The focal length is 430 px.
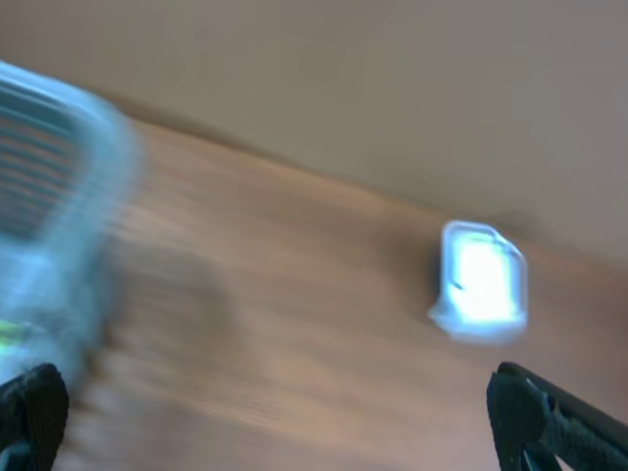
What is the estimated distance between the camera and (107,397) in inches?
17.76

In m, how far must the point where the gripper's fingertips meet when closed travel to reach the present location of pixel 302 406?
0.440

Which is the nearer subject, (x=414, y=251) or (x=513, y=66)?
(x=513, y=66)

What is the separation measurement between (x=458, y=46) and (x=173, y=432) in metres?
0.522

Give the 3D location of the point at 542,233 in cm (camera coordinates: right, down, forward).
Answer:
(36.5, -0.3, 71.1)

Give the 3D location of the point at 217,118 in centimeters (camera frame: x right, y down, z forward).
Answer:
(-14.4, -17.4, 62.2)

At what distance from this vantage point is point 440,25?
1.489ft

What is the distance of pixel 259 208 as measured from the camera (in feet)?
2.046

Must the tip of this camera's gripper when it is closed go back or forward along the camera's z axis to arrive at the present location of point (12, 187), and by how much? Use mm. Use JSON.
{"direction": "forward", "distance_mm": 286}

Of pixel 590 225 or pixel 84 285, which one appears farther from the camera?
pixel 590 225

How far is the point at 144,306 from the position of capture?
0.510 m

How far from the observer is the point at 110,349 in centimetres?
47.5

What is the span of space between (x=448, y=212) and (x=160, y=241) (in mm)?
453

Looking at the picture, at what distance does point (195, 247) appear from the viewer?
0.567 meters

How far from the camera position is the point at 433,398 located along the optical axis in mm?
548

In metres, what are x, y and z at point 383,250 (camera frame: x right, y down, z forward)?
(0.102, 0.022, 0.641)

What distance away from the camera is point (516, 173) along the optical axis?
61.2 cm

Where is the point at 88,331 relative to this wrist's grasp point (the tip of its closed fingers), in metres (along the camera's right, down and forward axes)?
(-0.241, 0.072, 0.354)

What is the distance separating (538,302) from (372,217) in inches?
11.00

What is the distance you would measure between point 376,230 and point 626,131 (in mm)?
323

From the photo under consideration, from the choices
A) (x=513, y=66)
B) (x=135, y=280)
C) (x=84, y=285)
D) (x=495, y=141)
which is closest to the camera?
(x=84, y=285)

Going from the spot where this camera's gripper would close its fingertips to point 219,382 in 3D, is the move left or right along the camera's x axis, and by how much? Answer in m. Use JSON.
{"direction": "left", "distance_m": 0.103}

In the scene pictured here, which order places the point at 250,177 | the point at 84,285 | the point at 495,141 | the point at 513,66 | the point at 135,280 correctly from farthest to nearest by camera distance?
the point at 250,177 → the point at 495,141 → the point at 135,280 → the point at 513,66 → the point at 84,285

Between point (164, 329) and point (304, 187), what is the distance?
0.297 metres

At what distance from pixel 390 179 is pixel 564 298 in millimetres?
324

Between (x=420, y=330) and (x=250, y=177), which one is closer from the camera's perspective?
(x=420, y=330)

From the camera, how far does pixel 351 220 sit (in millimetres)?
653
